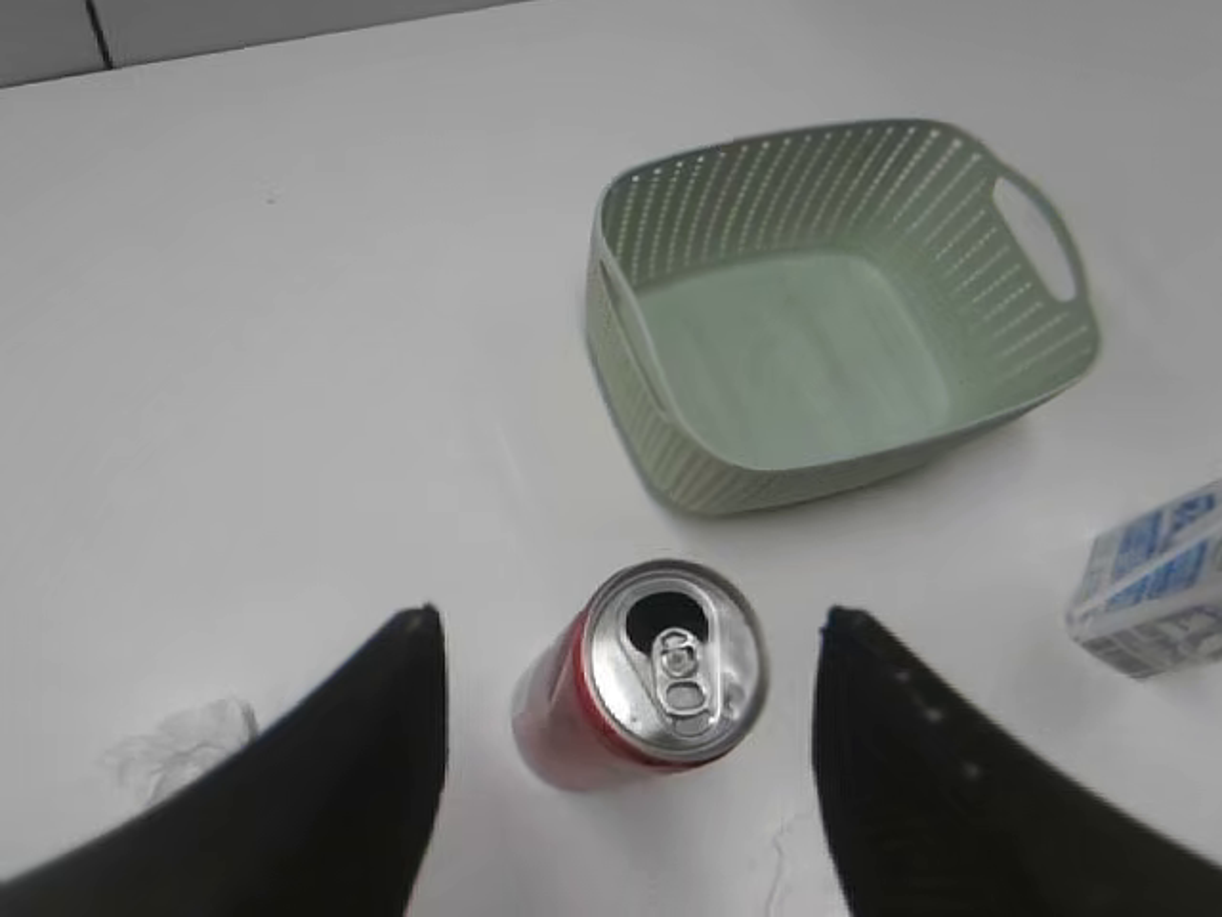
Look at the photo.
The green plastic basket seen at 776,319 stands 9.4 cm high.
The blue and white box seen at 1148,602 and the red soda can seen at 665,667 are 25.3 cm apart.
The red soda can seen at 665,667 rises 14.1 cm from the table.
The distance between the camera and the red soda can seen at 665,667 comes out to 25.1 cm.
